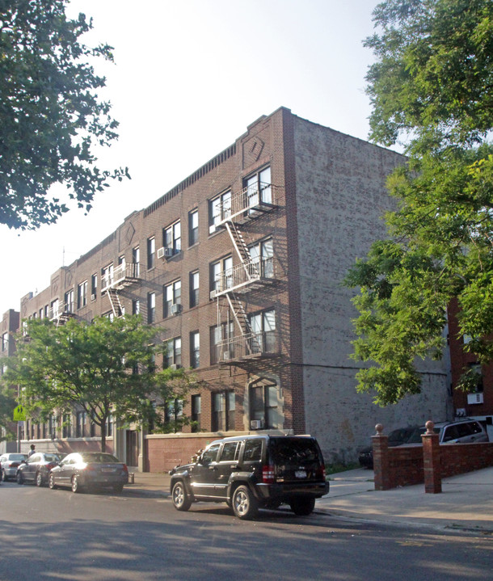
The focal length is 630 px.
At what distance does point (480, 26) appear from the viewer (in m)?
11.1

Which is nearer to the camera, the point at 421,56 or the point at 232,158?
the point at 421,56

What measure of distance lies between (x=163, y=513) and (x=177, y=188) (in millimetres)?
20929

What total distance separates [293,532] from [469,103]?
8969 millimetres

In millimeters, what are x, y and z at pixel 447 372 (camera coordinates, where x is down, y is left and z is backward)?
(3800, -9351, -29344)

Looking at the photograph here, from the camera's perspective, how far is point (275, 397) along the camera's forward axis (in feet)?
79.0

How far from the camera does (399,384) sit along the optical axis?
14.8 metres

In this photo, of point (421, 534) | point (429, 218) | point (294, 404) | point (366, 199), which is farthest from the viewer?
point (366, 199)

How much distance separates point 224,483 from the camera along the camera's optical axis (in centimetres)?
1334

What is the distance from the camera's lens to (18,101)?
43.4ft

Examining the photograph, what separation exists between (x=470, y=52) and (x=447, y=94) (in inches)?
33.9

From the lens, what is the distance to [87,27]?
14.7 metres

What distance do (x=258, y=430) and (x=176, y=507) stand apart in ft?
30.9

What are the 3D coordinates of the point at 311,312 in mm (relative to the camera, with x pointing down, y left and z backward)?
(848, -2527, -24484)

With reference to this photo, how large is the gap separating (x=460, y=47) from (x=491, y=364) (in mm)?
17786

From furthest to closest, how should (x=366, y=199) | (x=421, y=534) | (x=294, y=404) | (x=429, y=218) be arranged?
(x=366, y=199), (x=294, y=404), (x=429, y=218), (x=421, y=534)

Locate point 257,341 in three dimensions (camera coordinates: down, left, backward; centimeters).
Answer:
(202, -43, -2503)

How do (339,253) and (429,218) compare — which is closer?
(429,218)

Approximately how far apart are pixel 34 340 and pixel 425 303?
63.5 ft

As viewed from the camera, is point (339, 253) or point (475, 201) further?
point (339, 253)

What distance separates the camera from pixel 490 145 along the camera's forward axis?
15195 mm

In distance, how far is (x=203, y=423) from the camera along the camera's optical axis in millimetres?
28156

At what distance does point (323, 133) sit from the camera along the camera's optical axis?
26.6 meters
